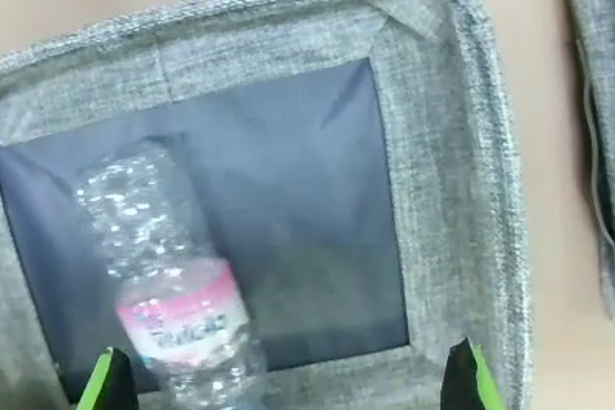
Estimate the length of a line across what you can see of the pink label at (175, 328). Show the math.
Physical size ≈ 5.6 cm
Edge pixels: (135, 346), (241, 299)
Apparent size = √((241 − 135)² + (346 − 299)²) = 116 px
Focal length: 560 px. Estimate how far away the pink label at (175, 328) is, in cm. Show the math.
Distance from the camera = focal length × physical size / apparent size = 560 × 5.6 / 116 = 27.0 cm
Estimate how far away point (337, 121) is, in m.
0.27
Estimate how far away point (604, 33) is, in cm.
21.9
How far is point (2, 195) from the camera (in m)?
0.29
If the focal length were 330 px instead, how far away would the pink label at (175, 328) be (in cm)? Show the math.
Distance from the camera = focal length × physical size / apparent size = 330 × 5.6 / 116 = 15.9 cm
